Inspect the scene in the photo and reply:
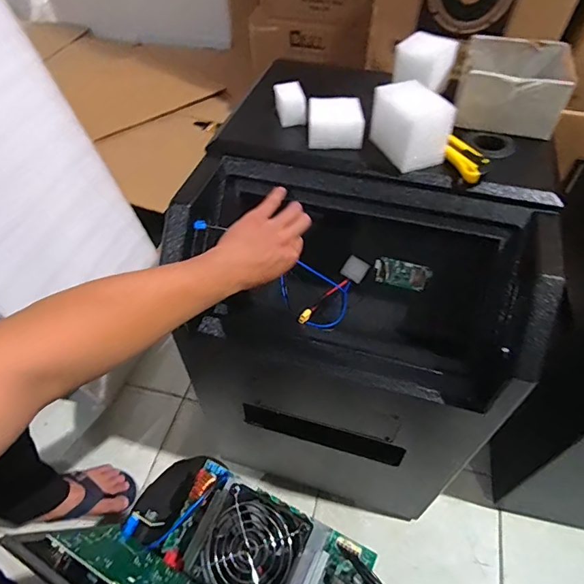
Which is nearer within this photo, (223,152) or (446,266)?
(223,152)

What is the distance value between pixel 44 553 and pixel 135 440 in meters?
0.835

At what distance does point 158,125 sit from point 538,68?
1137mm

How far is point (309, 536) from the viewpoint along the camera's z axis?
386 millimetres

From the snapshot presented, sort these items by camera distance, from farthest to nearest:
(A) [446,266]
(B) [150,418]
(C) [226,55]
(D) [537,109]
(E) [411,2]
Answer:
(C) [226,55], (B) [150,418], (E) [411,2], (A) [446,266], (D) [537,109]

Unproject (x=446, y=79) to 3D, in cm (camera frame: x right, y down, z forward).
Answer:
(23.2, -31.8, 65.8)

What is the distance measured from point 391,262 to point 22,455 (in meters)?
0.802

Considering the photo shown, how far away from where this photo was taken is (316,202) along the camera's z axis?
0.593 metres

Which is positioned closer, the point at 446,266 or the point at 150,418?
the point at 446,266

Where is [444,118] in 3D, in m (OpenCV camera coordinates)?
(0.175, -0.200, 0.503)

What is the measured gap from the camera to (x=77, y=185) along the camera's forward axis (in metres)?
0.968

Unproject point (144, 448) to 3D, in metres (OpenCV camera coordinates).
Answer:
(-0.364, 0.386, 1.079)

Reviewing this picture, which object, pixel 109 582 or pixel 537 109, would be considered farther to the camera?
pixel 537 109

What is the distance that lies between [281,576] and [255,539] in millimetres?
35

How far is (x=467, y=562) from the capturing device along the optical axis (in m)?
0.918

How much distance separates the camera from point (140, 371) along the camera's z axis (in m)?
1.236

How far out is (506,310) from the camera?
0.539 meters

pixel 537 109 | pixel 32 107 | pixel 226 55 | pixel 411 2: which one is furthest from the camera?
pixel 226 55

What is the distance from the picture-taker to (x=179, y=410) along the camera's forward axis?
1137 millimetres

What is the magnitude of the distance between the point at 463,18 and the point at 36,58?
0.868 m

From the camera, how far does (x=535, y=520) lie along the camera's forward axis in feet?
3.133

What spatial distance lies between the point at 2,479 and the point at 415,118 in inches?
37.69

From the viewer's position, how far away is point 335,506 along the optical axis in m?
0.963
